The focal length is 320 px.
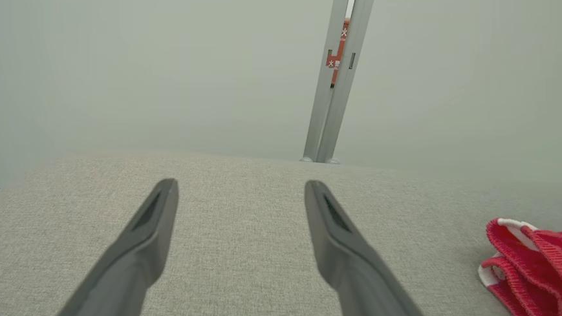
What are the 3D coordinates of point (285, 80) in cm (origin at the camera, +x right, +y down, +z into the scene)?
(0.8, -17.7, 73.7)

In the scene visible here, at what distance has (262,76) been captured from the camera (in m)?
0.73

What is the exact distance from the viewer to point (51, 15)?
607 millimetres

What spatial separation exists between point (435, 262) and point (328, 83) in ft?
1.70

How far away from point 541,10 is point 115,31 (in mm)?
906

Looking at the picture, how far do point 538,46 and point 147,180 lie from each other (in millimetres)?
874

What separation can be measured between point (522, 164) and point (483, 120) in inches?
7.57

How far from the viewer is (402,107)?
799 mm

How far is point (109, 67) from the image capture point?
66.8cm

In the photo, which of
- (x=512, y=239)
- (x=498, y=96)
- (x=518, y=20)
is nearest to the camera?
(x=512, y=239)

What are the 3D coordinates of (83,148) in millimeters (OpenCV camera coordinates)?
(-498, -25, 735)

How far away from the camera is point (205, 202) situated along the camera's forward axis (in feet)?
1.14

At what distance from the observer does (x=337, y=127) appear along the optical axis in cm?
80.6

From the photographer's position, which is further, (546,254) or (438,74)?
(438,74)

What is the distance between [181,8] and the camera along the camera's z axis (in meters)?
0.64

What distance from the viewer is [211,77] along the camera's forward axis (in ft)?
2.33

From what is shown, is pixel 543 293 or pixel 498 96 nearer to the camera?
pixel 543 293
